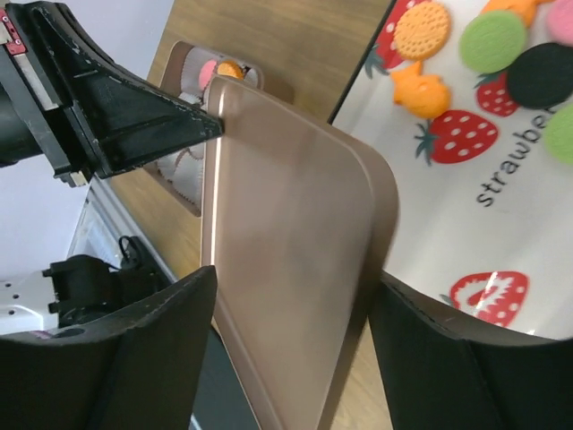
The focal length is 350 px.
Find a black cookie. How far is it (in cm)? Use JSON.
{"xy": [540, 76], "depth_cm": 24.2}
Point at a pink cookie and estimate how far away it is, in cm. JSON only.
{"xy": [209, 63], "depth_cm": 46.0}
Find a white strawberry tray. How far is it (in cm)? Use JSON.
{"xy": [484, 241], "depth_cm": 27.1}
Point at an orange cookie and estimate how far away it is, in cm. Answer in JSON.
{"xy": [423, 29], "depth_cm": 29.3}
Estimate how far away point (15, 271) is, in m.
0.719
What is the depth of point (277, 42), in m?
0.421
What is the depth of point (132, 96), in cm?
22.0
